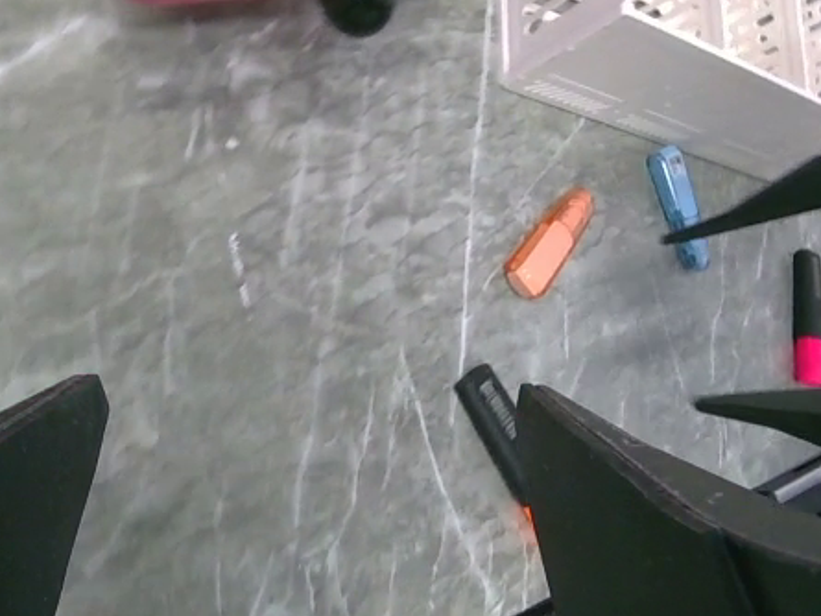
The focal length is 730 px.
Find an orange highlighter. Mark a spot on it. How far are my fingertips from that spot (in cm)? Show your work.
Where the fingertips would meet: at (308, 396), depth ≈ 14.9 cm
Orange highlighter: at (534, 264), depth ≈ 39.4 cm
Ahead = object depth - fingertip depth = 39.4 - 14.9 = 24.5 cm
Right of the fingertips ≈ 11.4 cm
Down from the fingertips ≈ -4.3 cm
Straight-line distance = √(ahead² + right² + down²) = √(24.5² + 11.4² + (-4.3)²) = 27.4 cm
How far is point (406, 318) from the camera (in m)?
0.36
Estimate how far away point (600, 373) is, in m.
0.43
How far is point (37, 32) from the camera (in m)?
0.29
